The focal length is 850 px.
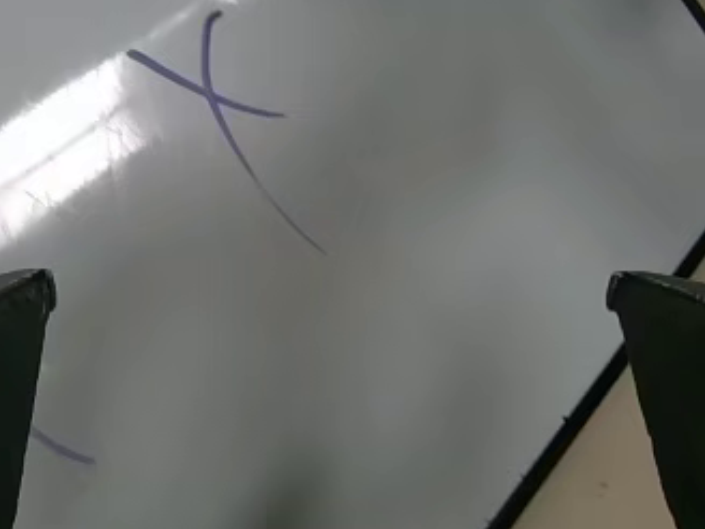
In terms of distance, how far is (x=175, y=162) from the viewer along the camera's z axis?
0.537 feet

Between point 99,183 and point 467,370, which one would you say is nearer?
point 99,183

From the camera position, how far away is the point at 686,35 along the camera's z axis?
0.248 metres

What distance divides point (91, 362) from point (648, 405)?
0.093 meters

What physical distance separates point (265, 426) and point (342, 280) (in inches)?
1.36

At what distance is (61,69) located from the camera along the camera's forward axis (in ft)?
0.508

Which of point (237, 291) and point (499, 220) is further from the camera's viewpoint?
point (499, 220)

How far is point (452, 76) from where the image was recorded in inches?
7.95

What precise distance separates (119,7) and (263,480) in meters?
0.097

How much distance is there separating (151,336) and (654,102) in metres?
0.154

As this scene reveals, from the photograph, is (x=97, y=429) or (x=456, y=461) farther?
(x=456, y=461)

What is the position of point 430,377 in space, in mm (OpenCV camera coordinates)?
(16, 24, 184)

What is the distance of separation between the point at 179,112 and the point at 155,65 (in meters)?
0.011

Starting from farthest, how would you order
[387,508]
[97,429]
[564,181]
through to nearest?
[564,181]
[387,508]
[97,429]

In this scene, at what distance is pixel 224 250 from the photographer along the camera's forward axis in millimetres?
166

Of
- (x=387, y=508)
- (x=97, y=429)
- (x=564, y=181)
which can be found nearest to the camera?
(x=97, y=429)

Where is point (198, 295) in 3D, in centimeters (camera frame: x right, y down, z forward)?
(-3.0, 0.6, 16.1)

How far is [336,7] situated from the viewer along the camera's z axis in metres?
0.189

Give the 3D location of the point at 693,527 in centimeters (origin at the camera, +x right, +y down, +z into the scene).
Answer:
(3.4, 2.6, 9.0)

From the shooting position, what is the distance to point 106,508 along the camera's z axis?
5.74 inches

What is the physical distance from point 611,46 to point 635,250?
0.056m

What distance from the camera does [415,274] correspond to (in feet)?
0.614

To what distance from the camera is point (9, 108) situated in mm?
149
